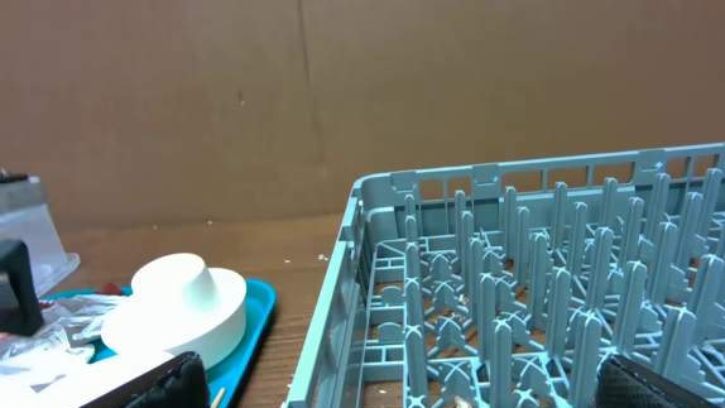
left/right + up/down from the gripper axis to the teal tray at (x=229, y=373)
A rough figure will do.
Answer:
left by 0.15 m, down by 0.19 m
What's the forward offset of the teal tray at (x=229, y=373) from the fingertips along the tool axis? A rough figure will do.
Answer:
roughly 0.19 m
